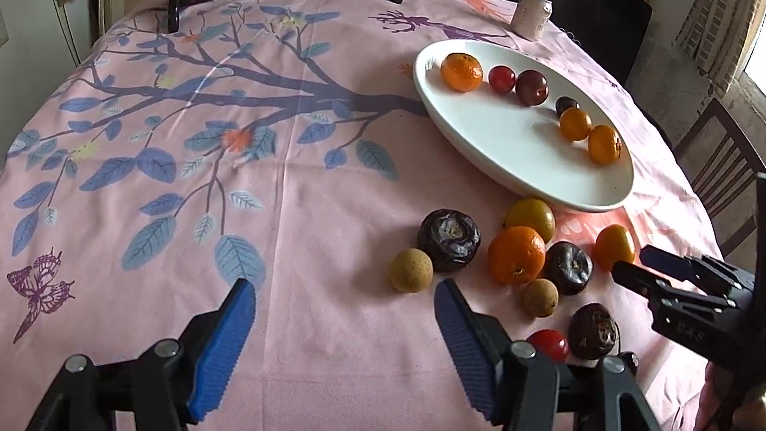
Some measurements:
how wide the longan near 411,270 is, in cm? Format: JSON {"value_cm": 2.5}
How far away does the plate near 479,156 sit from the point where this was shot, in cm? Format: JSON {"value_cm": 22.1}
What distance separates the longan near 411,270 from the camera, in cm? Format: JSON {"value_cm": 17.8}
